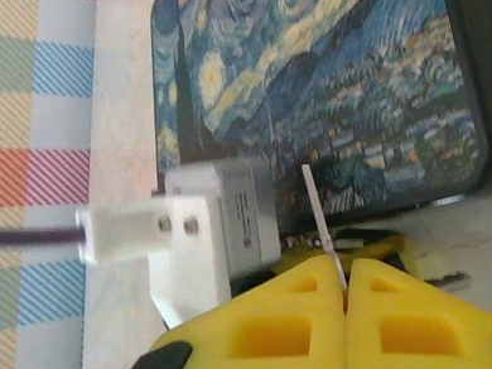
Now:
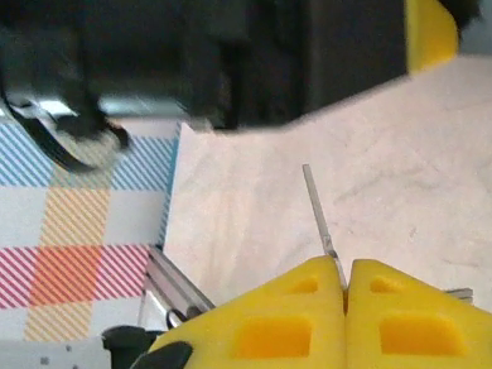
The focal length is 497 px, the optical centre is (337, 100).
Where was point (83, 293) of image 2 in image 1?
out of view
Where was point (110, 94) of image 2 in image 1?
out of view
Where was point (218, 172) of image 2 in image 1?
[122, 289]
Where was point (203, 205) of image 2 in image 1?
[112, 326]
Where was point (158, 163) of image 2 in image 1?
[67, 286]
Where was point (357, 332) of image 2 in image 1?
on the gripper
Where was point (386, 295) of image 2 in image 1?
on the gripper
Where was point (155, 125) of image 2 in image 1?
[61, 247]
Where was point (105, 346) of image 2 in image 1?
out of view
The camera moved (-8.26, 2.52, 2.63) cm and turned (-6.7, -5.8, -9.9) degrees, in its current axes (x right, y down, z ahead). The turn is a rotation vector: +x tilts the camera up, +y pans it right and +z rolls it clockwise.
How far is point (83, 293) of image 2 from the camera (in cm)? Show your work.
In image 1: out of view, so can't triangulate
Depth by eye ≈ 75.7 cm
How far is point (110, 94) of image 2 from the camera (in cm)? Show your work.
In image 1: out of view, so can't triangulate
Depth by eye ≈ 15.6 cm
